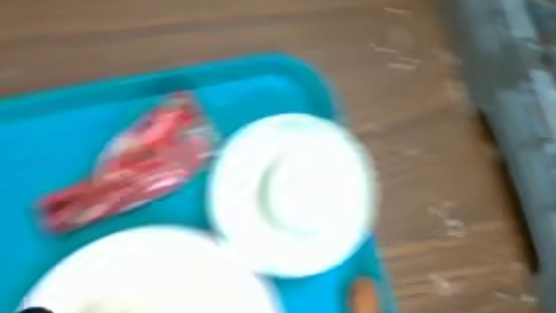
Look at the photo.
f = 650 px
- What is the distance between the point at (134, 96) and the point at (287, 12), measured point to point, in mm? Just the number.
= 149
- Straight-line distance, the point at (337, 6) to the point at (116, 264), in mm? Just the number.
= 283
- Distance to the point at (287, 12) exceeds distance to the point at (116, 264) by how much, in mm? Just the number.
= 80
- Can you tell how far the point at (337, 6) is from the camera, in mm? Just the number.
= 578
